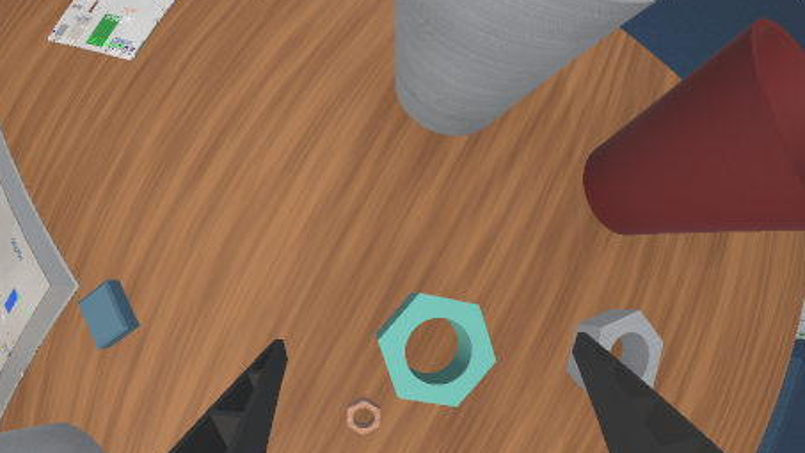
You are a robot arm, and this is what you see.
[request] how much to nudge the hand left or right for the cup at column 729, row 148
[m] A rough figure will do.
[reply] 0.08 to the right
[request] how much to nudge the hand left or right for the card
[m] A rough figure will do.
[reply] 0.17 to the left
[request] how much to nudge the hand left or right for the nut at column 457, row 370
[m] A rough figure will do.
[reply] 0.01 to the right
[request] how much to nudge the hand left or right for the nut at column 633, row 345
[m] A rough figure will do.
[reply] 0.10 to the right
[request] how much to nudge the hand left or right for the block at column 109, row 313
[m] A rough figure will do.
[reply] 0.13 to the left
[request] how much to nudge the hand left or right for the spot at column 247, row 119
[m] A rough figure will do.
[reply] 0.08 to the left
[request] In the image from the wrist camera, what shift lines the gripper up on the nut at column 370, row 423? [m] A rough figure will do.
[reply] 0.02 to the left and 0.04 down
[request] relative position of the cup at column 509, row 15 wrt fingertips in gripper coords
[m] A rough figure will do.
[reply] 0.01 to the right, 0.10 up and 0.02 back
